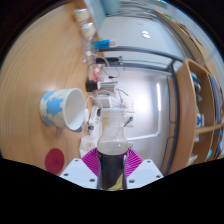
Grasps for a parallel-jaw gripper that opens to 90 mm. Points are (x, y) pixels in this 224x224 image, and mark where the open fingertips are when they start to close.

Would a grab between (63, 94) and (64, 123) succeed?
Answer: No

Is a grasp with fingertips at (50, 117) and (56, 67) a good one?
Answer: No

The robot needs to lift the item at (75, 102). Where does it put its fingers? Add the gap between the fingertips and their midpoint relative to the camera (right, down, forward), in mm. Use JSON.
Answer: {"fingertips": [[64, 130], [66, 87]], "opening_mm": 90, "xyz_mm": [-99, -6, 162]}

